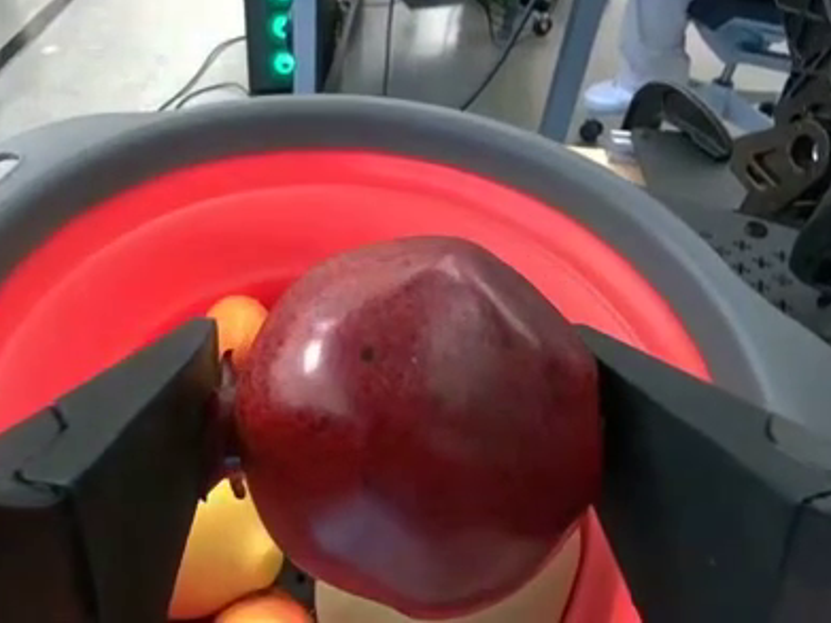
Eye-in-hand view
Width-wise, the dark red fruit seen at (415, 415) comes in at 4.2 cm.
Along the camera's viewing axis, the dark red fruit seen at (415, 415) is 7.2 cm out.
